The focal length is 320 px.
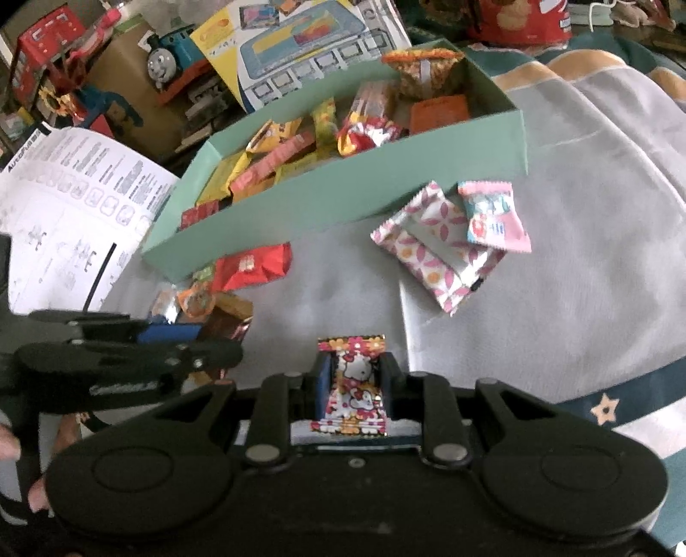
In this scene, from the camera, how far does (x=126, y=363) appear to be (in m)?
0.111

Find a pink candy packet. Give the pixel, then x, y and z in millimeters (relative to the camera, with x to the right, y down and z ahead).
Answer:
(493, 216), at (85, -41, 180)

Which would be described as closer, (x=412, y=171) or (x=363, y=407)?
(x=363, y=407)

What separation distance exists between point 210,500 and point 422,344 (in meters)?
0.151

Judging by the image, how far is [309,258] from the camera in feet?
0.842

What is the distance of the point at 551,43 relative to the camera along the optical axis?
0.306 metres

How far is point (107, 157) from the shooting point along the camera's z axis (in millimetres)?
488

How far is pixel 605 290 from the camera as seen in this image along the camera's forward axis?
0.465 feet

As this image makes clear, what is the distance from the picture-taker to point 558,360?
5.39 inches

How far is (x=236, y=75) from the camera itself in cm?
43.0

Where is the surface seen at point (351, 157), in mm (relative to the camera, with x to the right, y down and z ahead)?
(-2, -87, 208)

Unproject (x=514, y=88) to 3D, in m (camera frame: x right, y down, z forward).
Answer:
(0.181, -0.222, 0.280)

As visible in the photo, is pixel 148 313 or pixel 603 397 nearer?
pixel 603 397

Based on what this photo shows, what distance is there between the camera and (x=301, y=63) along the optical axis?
416mm

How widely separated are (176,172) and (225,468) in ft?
2.599

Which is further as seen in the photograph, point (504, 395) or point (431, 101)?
point (431, 101)

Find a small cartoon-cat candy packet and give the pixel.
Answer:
[352, 385]

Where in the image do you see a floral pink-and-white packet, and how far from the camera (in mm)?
(433, 244), 199 mm

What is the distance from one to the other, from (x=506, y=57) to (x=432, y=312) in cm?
39.2

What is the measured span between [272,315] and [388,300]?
0.094 meters
